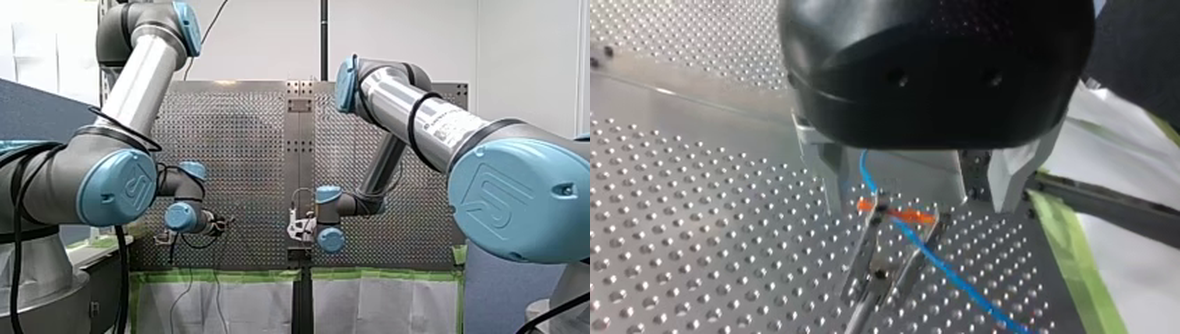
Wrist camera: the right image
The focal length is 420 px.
Operator: Say whether the point at (x=813, y=299) sits closer to the lens than the point at (x=1138, y=32) does. Answer in JSON.
Robot: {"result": true}
Operator: The point at (x=622, y=116): more than 58 cm from the lens or not? Answer in JSON.
Robot: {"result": false}
Operator: what depth is the point at (x=1010, y=224) at
Use cm. Answer in JSON.
Robot: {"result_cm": 46.1}
Operator: Report the depth value at the point at (x=601, y=50). Use cm. Answer in JSON.
Robot: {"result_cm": 46.6}
Operator: Guess how far the point at (x=749, y=166) is from the lens. Use cm. Answer in JSON.
Robot: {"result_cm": 40.1}
